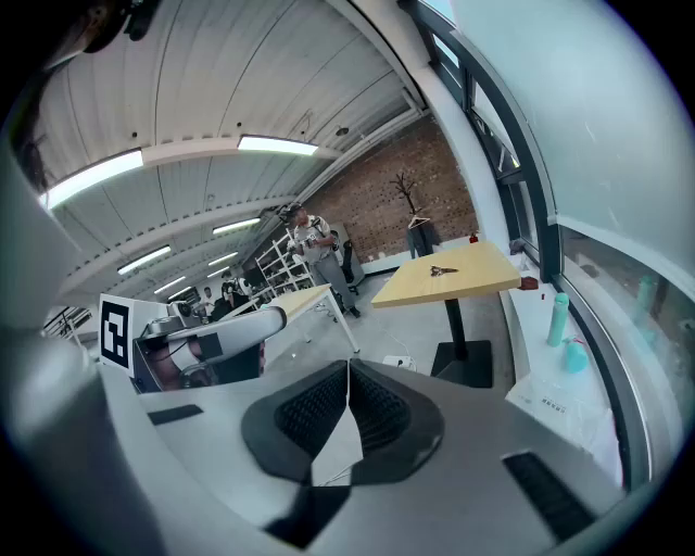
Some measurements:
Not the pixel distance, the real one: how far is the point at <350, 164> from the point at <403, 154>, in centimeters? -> 116.6 centimeters.
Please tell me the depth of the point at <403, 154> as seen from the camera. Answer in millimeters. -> 2546 millimeters.
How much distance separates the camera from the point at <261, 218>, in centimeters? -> 431.2 centimeters.
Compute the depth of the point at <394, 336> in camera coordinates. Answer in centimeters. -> 159.3 centimeters.
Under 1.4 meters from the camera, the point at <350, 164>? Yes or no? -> No.
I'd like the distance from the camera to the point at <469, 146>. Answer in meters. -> 1.201 meters.
